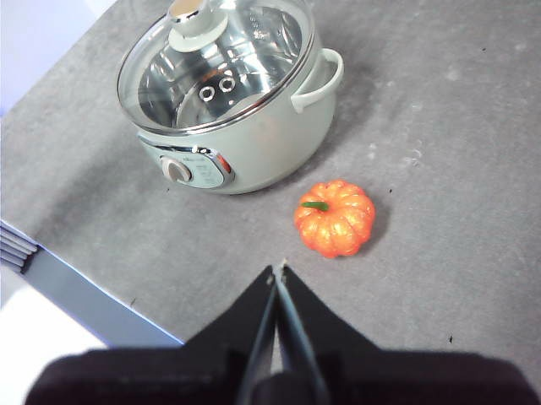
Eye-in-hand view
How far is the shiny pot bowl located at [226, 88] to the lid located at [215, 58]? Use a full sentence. The vector from the shiny pot bowl located at [226, 88] to the lid located at [215, 58] has a length of 1.6 inches.
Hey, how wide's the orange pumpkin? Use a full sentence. A grasp on the orange pumpkin requires a jaw opening of about 3.0 inches.
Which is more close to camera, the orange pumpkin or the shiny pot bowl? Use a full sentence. The nearer to the camera, of the orange pumpkin and the shiny pot bowl, is the orange pumpkin.
